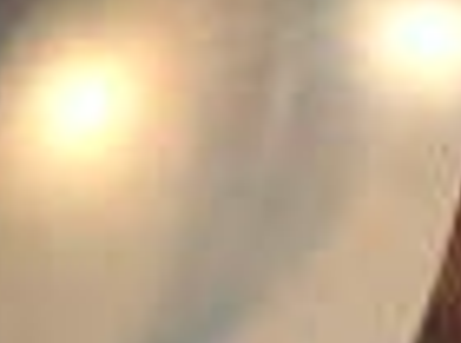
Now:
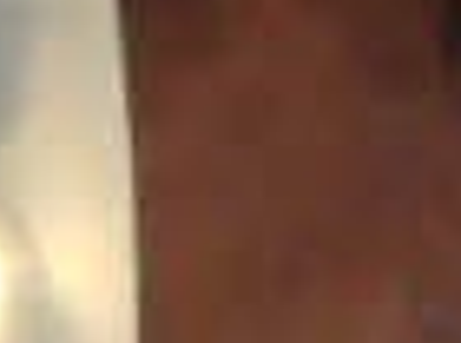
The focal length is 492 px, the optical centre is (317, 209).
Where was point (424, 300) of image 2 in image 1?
out of view
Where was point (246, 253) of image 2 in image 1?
hidden
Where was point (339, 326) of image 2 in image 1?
hidden
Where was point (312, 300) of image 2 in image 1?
hidden
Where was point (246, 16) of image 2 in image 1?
out of view
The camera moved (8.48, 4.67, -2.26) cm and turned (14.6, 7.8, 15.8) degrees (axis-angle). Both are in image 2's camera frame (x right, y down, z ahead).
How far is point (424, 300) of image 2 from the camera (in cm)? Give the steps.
In image 1: out of view, so can't triangulate
Depth by eye ≈ 140.1 cm
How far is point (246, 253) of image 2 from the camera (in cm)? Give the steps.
In image 1: hidden, so can't triangulate
Depth by eye ≈ 104.1 cm
